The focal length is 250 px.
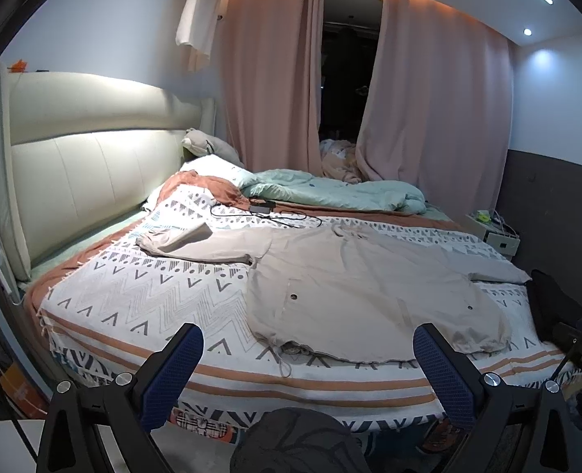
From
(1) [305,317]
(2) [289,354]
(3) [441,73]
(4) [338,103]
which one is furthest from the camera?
(4) [338,103]

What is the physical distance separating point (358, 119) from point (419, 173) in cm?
79.9

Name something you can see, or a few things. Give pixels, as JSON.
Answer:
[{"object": "black cable", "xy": [264, 212]}, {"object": "cream headboard", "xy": [82, 179]}]

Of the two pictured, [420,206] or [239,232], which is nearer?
[239,232]

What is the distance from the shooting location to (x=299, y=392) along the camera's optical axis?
0.324 meters

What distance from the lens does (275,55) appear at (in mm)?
1571

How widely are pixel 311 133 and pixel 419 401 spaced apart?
1789mm

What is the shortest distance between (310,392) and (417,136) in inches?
75.57

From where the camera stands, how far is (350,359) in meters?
0.366

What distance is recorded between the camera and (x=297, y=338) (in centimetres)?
40.6

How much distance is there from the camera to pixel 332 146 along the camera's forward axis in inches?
73.75

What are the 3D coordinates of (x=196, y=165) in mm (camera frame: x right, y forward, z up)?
(-535, 1316, 402)

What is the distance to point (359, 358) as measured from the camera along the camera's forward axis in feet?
1.208

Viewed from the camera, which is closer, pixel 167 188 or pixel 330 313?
pixel 330 313

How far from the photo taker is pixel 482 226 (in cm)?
153.6

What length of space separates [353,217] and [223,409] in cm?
107.9

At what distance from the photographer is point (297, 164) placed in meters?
1.894

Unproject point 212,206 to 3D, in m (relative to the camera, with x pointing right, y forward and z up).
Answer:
(-0.358, 1.113, 0.138)
